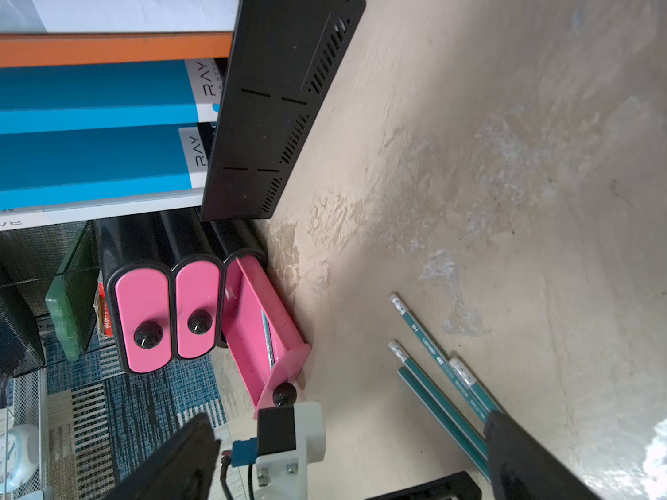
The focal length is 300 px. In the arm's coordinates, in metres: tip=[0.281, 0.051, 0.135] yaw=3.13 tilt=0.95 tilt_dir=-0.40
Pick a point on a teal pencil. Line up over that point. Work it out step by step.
Teal pencil: at (400, 307)
Spot straight below the gripper: (523, 339)
Gap right in the image ≈ -0.087 m
Gap up in the image ≈ -0.002 m
Image right, in the arm's axes = (cos(yaw), sin(yaw)) = (cos(3.13), sin(3.13)) = (-1.000, 0.012)
Image up, in the arm's axes = (-sin(yaw), cos(yaw)) = (-0.012, -1.000)
Move = gap right × image right + gap up × image up = -0.087 × (-1.000, 0.012) + (-0.002) × (-0.012, -1.000) = (0.087, 0.001) m
Target = tip + move = (0.281, 0.051) + (0.087, 0.001) = (0.368, 0.052) m
Length of the move = √(0.087² + 0.001²) = 0.087 m
Lined up already (within 0.02 m)? 0.087 ≥ 0.02, so no
